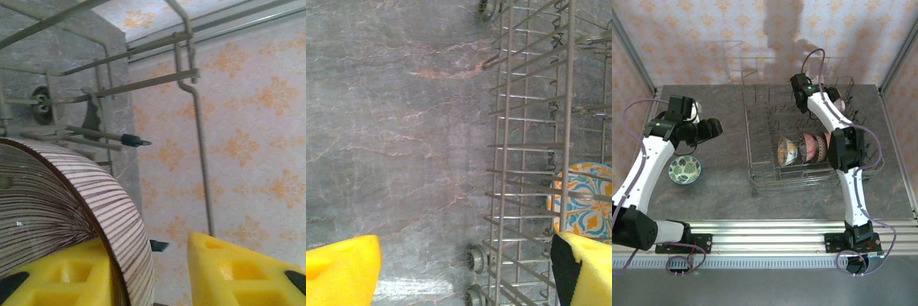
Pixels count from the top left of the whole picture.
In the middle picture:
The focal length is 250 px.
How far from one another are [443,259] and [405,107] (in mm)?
197

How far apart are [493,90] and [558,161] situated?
0.16 metres

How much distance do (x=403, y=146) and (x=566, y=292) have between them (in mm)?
249

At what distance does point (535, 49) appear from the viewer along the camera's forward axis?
39.1cm

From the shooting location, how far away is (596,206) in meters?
0.36

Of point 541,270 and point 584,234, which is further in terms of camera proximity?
point 541,270

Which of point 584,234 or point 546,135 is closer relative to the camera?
point 584,234

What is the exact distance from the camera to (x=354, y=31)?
10.99 inches

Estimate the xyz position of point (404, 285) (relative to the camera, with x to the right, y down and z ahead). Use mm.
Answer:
(-65, 160, 299)

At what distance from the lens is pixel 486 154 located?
0.35 m

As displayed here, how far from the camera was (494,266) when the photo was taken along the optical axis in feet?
1.05

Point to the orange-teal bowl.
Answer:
[595, 204]

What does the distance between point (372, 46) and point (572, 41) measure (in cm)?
21.2

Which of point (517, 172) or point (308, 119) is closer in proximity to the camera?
point (308, 119)

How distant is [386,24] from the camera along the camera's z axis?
11.59 inches

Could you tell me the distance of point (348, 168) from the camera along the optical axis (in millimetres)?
275

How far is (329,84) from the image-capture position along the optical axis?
0.27m

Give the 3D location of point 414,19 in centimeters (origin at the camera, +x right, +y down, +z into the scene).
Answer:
(-5.5, -16.5, 30.9)
